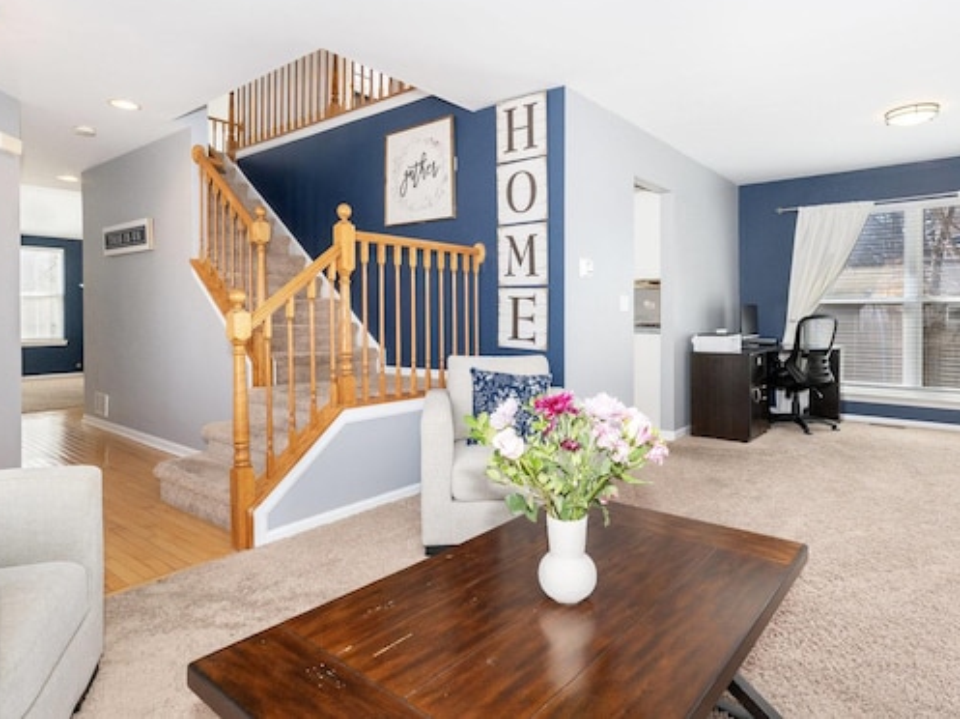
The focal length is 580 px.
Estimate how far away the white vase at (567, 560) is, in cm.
133.8
